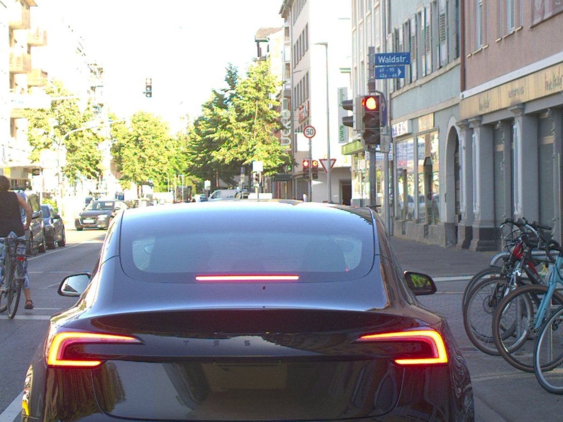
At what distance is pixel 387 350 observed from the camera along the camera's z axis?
5860mm

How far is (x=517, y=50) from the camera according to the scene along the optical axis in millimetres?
34562

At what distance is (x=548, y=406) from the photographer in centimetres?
1076

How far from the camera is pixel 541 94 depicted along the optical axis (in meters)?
31.5

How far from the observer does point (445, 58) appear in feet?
148

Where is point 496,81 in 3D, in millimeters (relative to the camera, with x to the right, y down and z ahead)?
(5113, -3056, 37176)

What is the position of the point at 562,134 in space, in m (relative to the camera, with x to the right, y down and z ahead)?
(5.83, -1.57, 32.41)

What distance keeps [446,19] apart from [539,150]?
13.4 meters

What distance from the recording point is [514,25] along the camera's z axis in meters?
35.2

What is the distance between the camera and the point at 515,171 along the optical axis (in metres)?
37.3

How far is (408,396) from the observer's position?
5.73 m

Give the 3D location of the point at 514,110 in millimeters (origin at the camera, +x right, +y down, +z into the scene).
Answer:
(5204, -2229, 34932)

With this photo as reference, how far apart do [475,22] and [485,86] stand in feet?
6.71

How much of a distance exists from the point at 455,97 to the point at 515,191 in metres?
6.83

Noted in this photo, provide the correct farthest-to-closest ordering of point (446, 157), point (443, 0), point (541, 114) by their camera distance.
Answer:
point (446, 157) → point (443, 0) → point (541, 114)

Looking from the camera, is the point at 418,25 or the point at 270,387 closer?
the point at 270,387

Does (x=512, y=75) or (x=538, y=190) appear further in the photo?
(x=512, y=75)

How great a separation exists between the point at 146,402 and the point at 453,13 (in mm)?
38157

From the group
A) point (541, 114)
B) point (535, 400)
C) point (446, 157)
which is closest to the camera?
point (535, 400)

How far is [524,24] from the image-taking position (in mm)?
34320

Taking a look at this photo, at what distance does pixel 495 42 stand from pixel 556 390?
27.4m

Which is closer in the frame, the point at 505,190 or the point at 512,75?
the point at 512,75

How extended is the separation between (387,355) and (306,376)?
33 cm
